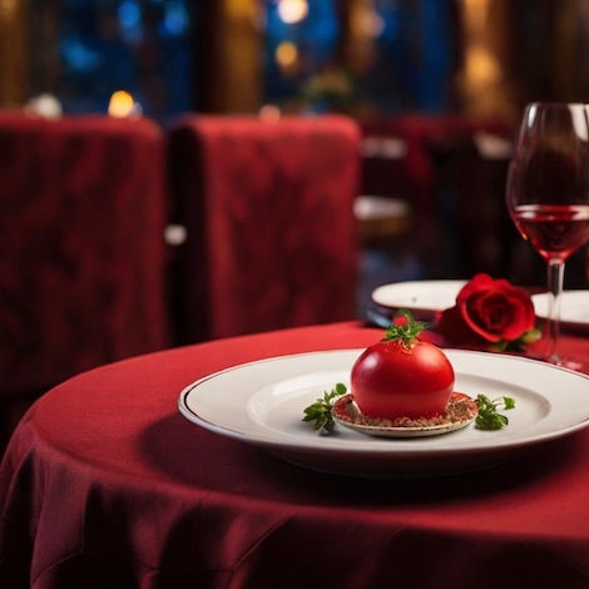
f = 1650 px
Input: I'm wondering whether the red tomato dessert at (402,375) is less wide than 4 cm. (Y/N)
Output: N
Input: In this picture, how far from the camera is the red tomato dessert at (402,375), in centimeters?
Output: around 109.6 cm
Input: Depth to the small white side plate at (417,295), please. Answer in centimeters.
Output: around 163.3 cm
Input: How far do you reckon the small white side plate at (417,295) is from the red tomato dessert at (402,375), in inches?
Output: around 21.3 in
